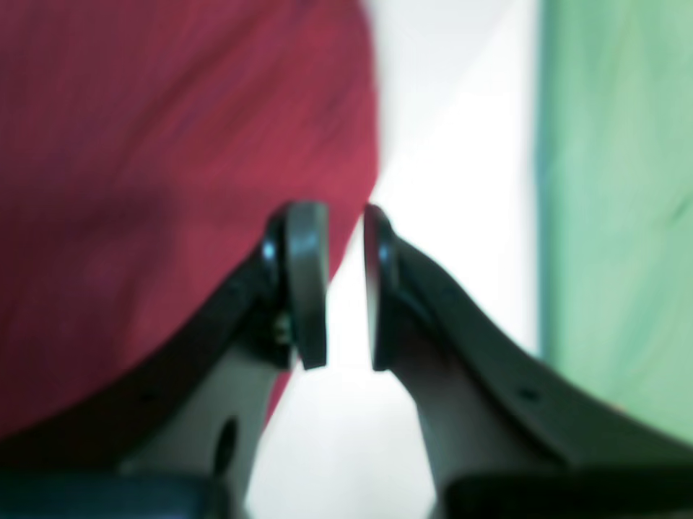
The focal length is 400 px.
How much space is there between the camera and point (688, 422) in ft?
1.01

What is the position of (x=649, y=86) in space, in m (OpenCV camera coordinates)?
(0.242, -0.138, 0.315)

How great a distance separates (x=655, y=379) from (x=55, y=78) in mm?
405

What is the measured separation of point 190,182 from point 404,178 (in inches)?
4.31

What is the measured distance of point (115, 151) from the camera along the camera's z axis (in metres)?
0.16

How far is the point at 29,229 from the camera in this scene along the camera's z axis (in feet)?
0.49

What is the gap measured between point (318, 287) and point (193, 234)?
0.339ft

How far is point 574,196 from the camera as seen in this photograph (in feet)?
0.87

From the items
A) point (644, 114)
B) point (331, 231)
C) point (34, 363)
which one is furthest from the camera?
point (644, 114)

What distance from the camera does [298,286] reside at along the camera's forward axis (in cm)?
8.8

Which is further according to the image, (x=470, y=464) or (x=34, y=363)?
(x=34, y=363)

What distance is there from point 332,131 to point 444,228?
0.08 metres

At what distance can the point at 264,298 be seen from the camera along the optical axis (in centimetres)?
8.5

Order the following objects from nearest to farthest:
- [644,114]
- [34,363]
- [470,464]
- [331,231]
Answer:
1. [470,464]
2. [34,363]
3. [331,231]
4. [644,114]

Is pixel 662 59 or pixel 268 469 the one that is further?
pixel 662 59

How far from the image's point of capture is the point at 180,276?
16.8 centimetres

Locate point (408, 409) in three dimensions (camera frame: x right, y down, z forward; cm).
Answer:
(3.3, 8.0, 21.0)

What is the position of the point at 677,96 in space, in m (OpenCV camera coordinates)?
(0.279, -0.137, 0.332)

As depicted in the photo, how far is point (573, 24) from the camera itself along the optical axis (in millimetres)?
284

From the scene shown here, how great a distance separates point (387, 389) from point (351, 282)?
59 millimetres

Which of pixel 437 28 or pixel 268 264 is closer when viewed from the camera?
pixel 268 264

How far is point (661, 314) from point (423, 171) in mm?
230

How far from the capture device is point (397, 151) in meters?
0.22
